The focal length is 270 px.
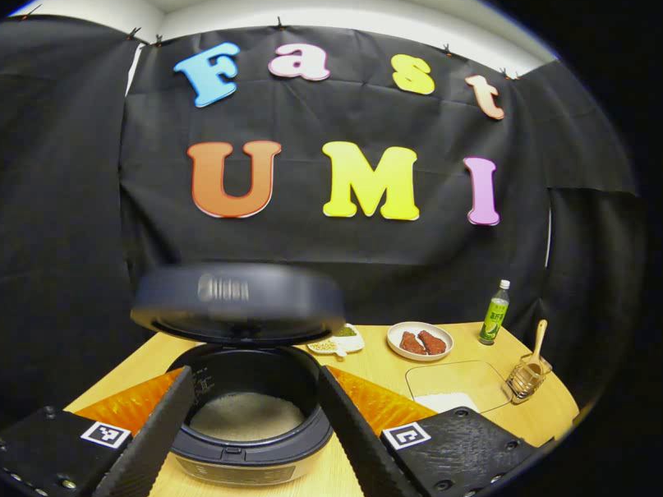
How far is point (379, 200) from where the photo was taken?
0.82 metres

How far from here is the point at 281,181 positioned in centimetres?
76.9

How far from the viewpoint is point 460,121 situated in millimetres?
804

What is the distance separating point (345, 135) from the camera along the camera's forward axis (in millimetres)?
780

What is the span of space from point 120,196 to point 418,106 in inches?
43.92

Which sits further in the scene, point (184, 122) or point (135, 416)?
point (184, 122)

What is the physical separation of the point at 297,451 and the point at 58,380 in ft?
2.82

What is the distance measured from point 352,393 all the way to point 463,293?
0.94 metres

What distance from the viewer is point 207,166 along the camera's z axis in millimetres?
722

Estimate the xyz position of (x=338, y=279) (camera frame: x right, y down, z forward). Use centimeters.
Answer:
(2.6, 11.2, 83.5)

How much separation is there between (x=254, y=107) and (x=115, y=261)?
2.503 feet

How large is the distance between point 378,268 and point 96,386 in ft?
2.73

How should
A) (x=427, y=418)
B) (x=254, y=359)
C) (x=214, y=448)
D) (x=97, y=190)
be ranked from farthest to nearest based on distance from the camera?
1. (x=97, y=190)
2. (x=254, y=359)
3. (x=214, y=448)
4. (x=427, y=418)

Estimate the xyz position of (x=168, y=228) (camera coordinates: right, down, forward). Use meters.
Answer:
(-0.514, -0.078, 0.722)

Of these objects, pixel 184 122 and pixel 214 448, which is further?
pixel 184 122

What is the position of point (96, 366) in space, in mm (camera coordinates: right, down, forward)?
(-772, 475, 539)

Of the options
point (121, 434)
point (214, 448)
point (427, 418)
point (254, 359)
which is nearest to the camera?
point (121, 434)

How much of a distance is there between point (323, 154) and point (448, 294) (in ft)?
2.30

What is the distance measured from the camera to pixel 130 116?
62.5 centimetres

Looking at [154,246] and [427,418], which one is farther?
[154,246]

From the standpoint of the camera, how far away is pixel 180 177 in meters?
0.71

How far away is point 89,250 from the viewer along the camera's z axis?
0.55 metres

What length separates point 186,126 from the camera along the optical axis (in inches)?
27.02
